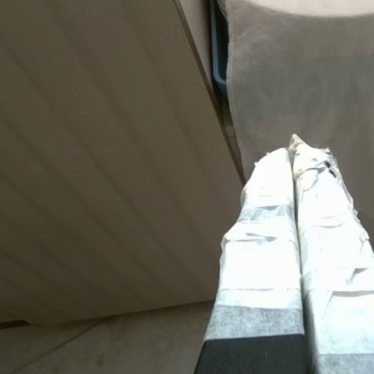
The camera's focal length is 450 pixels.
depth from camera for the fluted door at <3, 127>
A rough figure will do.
39 cm from the camera.
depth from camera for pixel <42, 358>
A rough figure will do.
80 cm from the camera.
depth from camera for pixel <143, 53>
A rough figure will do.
32 cm from the camera.
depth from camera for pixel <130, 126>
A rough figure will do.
39 cm from the camera.
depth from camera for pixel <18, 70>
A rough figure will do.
34 cm from the camera.
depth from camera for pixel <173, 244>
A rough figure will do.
56 cm from the camera.
